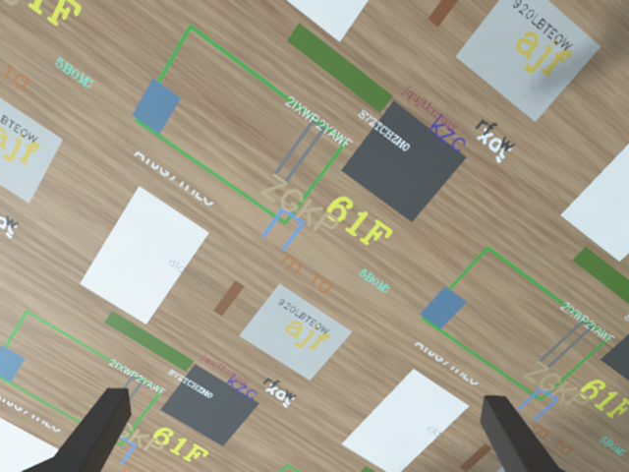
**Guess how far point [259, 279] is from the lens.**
Around 0.274 metres.

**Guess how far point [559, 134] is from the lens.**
Around 0.246 metres.

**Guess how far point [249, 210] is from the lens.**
Around 0.261 metres.

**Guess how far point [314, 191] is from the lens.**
Around 0.257 metres.

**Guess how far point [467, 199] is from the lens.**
Around 0.258 metres.

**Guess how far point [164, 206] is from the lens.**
Around 0.260 metres.

